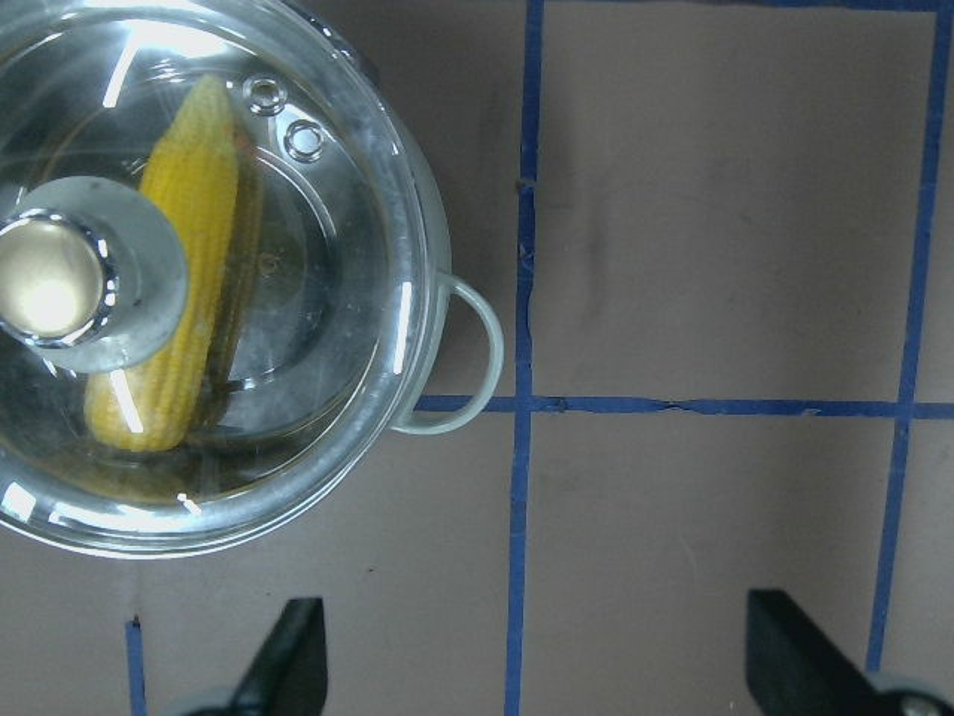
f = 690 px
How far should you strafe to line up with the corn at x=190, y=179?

Left 14.7 centimeters

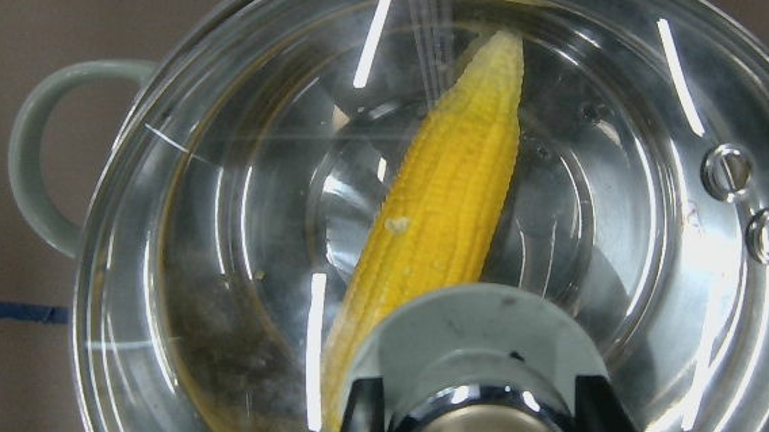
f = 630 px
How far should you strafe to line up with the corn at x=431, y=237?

Left 1.2 centimeters

